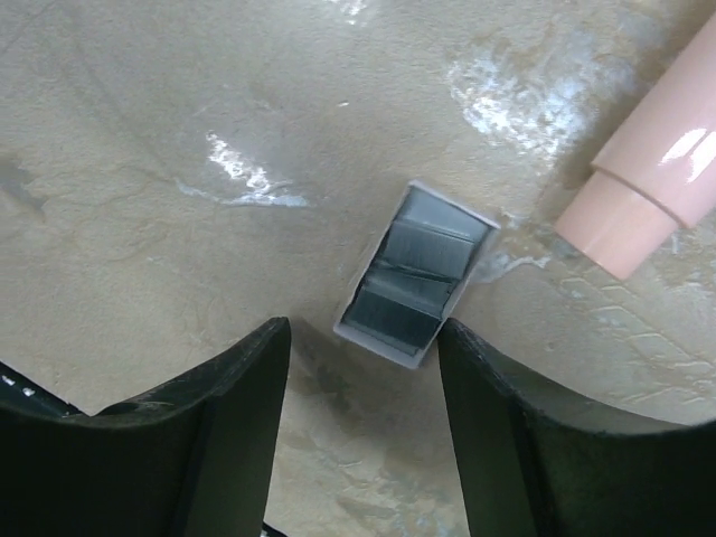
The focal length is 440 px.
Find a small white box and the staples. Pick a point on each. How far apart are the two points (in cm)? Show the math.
Small white box: at (376, 345), depth ≈ 15.5 cm
Staples: at (414, 269), depth ≈ 14.6 cm
Gap across the image ≈ 2.9 cm
Depth gap = 15.5 - 14.6 = 0.9 cm
Total distance = √(gap across the image² + depth gap²) = √(2.9² + 0.9²) = 3.0 cm
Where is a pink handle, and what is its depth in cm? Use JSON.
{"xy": [649, 179], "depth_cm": 10.7}
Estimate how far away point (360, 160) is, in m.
0.139
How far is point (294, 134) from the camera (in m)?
0.139
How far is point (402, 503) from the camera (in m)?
0.174
